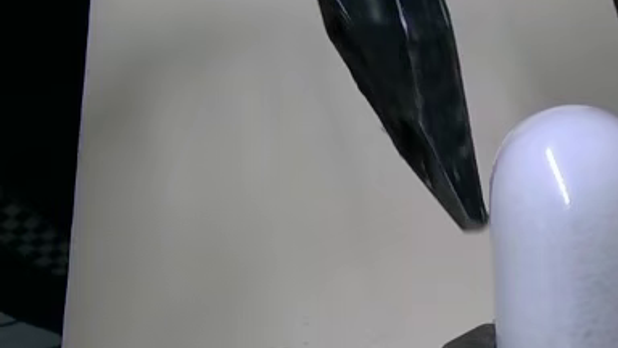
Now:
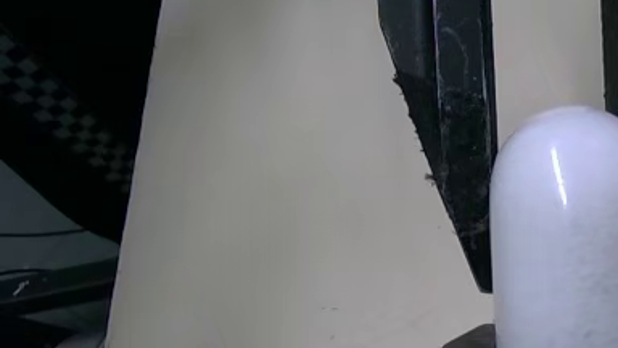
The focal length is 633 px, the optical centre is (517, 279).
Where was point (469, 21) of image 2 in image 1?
moved
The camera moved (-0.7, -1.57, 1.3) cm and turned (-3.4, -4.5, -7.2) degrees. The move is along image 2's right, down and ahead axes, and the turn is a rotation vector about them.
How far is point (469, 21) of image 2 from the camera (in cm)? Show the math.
Match in image 1: it moved, so can't triangulate
Estimated depth ≈ 8.1 cm
